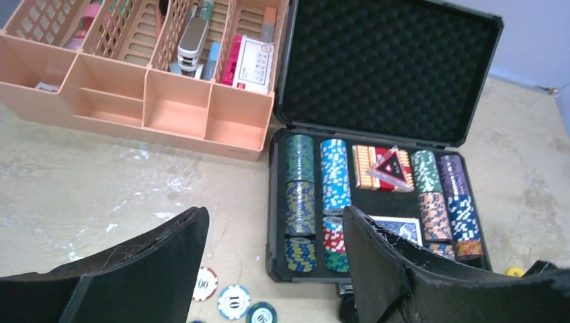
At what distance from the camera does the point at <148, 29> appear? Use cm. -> ~48.1 cm
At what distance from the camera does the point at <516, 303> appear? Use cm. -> ~4.1 cm
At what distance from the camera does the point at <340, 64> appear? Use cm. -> ~42.9 cm
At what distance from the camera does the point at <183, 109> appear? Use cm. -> ~42.0 cm
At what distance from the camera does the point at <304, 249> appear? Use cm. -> ~35.0 cm
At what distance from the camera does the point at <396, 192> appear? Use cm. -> ~42.8 cm
